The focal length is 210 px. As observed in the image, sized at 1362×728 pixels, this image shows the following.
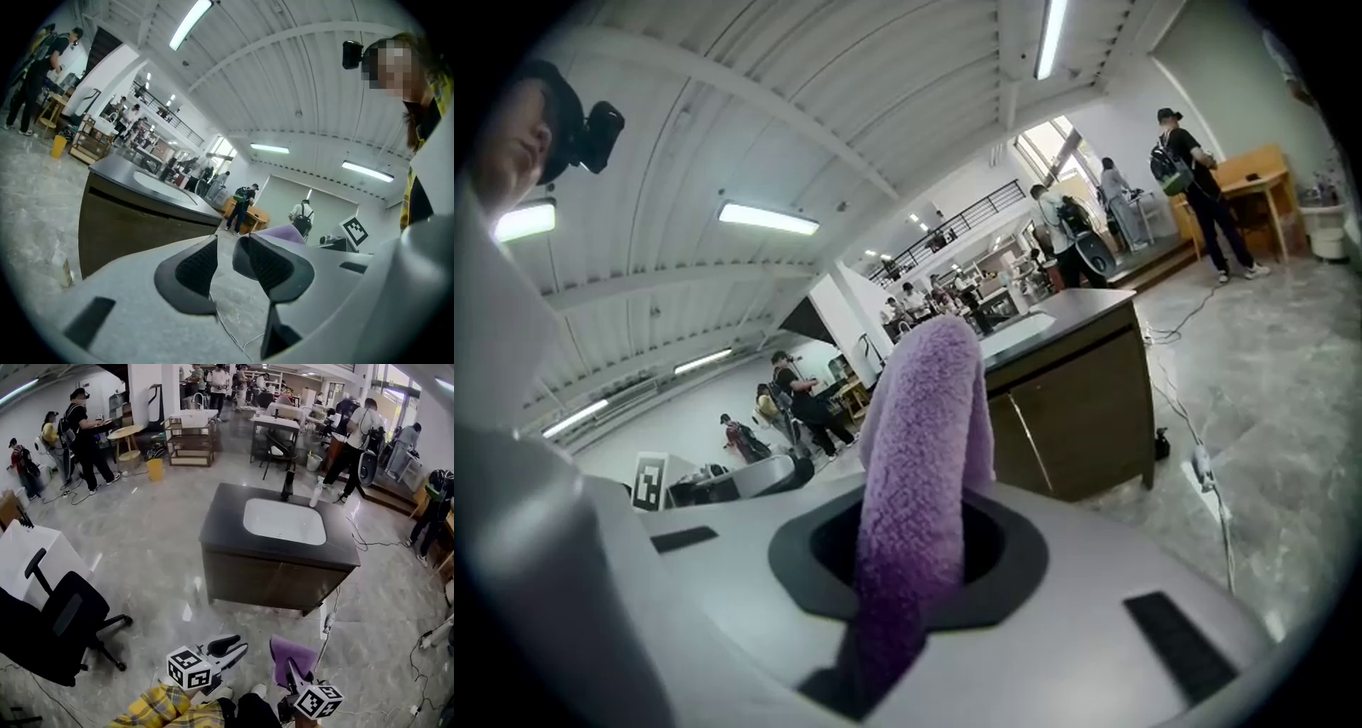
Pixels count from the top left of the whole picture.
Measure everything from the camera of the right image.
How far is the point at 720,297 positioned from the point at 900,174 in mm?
3147

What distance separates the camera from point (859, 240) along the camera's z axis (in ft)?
10.149

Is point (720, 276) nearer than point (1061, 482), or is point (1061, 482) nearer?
point (1061, 482)

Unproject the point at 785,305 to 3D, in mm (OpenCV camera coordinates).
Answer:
(-2541, -1182, 3868)

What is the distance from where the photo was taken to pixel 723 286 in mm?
2311

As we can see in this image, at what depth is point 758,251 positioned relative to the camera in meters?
2.276

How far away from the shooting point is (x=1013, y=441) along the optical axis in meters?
0.591

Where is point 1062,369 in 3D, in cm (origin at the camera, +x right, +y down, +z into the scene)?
(38.5, 1.3, 48.4)

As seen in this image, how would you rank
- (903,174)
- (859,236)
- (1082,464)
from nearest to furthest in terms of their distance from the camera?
(1082,464)
(903,174)
(859,236)

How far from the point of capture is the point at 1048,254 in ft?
8.549

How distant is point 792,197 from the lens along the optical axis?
181.6 cm

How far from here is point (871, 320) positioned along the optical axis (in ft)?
11.434

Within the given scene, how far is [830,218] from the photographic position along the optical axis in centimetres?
257.8

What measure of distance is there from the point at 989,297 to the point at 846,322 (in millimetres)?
2902

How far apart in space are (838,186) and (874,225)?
3.036 ft

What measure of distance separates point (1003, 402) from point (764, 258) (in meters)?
3.405

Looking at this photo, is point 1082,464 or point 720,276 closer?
point 1082,464

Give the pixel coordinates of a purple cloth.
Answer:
(918,455)
